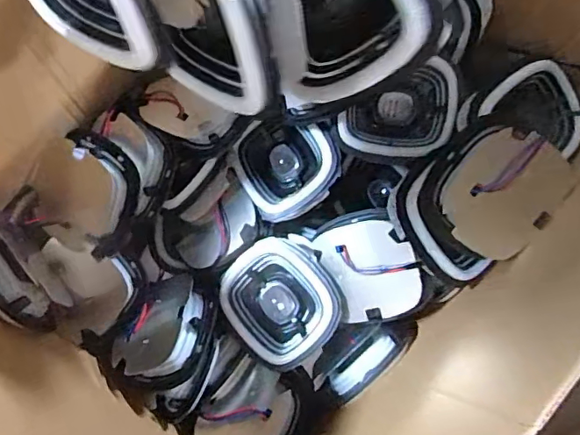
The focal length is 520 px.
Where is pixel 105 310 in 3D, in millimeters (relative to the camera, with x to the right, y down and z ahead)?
(-212, 106, 582)

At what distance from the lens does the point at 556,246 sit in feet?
1.643

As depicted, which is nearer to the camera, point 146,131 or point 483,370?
point 483,370

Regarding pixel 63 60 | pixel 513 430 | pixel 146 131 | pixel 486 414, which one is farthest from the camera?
pixel 146 131

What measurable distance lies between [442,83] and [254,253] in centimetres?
29.1

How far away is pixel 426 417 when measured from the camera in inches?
16.51

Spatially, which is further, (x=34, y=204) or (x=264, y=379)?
(x=264, y=379)

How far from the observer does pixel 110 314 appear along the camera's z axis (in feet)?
1.911

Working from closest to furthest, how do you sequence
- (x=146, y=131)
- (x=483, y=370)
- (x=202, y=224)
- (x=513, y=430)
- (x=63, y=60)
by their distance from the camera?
(x=513, y=430)
(x=483, y=370)
(x=63, y=60)
(x=146, y=131)
(x=202, y=224)

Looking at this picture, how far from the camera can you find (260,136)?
641 mm

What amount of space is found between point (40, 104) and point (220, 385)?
1.252 feet

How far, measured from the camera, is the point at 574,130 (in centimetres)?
58.1

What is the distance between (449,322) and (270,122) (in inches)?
12.96

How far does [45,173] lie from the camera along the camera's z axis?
58.2 cm

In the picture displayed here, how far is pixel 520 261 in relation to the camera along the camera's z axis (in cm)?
53.9

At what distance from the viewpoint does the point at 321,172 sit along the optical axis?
61.2 cm

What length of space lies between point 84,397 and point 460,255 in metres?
0.413

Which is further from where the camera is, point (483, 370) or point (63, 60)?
point (63, 60)

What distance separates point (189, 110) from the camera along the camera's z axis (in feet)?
1.883

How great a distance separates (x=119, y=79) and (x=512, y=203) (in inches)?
18.06

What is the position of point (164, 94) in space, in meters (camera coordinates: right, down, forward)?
(-0.144, -0.142, 0.584)

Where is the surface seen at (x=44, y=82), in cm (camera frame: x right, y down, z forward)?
(-24.9, -13.7, 50.9)

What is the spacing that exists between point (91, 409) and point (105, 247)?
171 millimetres
